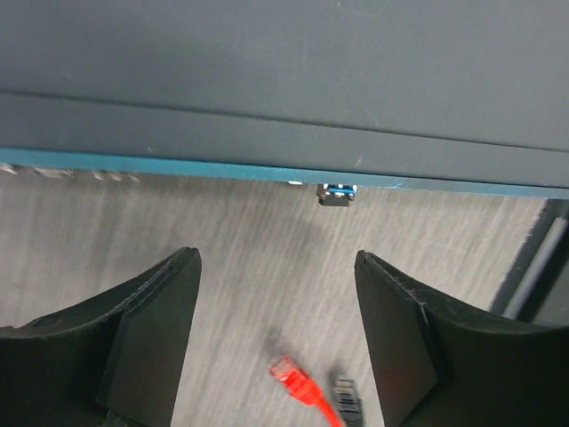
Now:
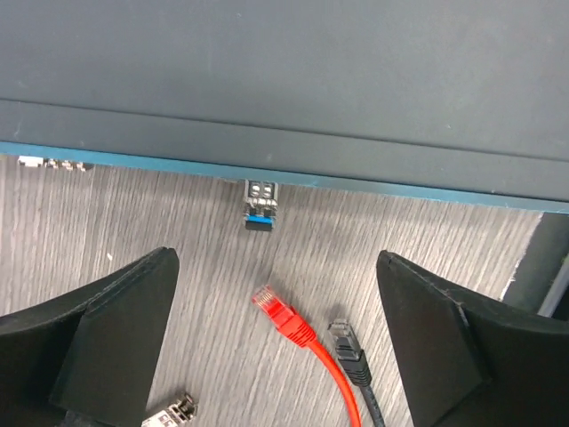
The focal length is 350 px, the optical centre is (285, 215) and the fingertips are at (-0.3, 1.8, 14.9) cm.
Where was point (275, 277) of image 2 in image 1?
[282, 340]
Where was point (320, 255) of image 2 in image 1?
[327, 317]
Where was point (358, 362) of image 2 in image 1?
[358, 413]
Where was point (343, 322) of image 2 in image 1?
[347, 379]
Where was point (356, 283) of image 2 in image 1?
[356, 338]
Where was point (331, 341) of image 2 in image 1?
[333, 396]
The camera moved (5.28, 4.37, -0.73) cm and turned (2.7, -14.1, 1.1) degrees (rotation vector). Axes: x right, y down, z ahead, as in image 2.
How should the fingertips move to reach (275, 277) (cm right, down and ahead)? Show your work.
In image 1: (282, 340)
Lens distortion: small
Without the rotation = (282, 340) rotated by (-2.7, 14.1, -1.1) degrees = (373, 362)
Shift in x = 373 - 275 = 98 px
Pixels from centre = 373 - 285 = 88 px
Depth = (focal length * move right - pixels from centre * move ahead) / shift = (350 * 5.28 - 88 * (-0.73)) / 98 = (1848 - (-64.24)) / 98 = 1912.24 / 98 = 19.5 cm
Right of the camera = (x - centre x) * depth / focal length = (275 - 285) * 19.5 / 350 = -0.6 cm
Down from the camera = (y - centre y) * depth / focal length = (277 - 215) * 19.5 / 350 = 3.5 cm
Offset = (right, down, depth) - fingertips = (-0.6, 3.5, 19.5) - (-0.3, 1.8, 14.9) = (-0.3, 1.7, 4.6) cm
Would closing now pinch that exact spot? no
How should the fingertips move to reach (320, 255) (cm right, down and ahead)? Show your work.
In image 1: (327, 317)
Lens distortion: small
Without the rotation = (327, 317) rotated by (-2.7, 14.1, -1.1) degrees = (423, 341)
Shift in x = 423 - 320 = 103 px
Pixels from centre = 423 - 285 = 138 px
Depth = (focal length * move right - pixels from centre * move ahead) / shift = (350 * 5.28 - 138 * (-0.73)) / 103 = (1848 - (-100.74)) / 103 = 1948.74 / 103 = 18.9 cm
Right of the camera = (x - centre x) * depth / focal length = (320 - 285) * 18.9 / 350 = 1.9 cm
Down from the camera = (y - centre y) * depth / focal length = (255 - 215) * 18.9 / 350 = 2.2 cm
Offset = (right, down, depth) - fingertips = (1.9, 2.2, 18.9) - (-0.3, 1.8, 14.9) = (2.2, 0.4, 4.0) cm
Would closing now pinch that exact spot? no
